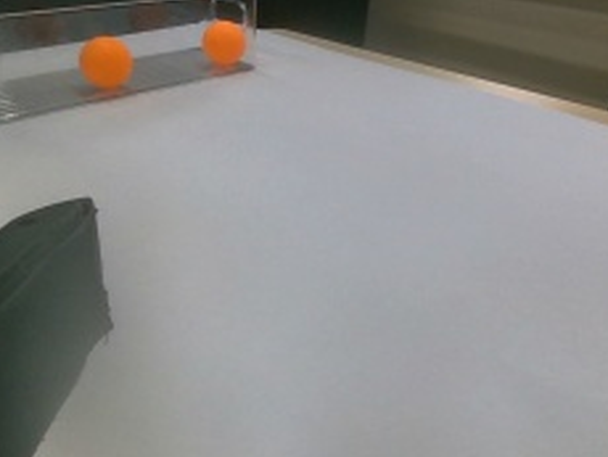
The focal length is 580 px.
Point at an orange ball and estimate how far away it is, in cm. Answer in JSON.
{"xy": [104, 54], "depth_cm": 42.5}
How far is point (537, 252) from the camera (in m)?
0.27
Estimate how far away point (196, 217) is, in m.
0.29
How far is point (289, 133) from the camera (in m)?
0.40
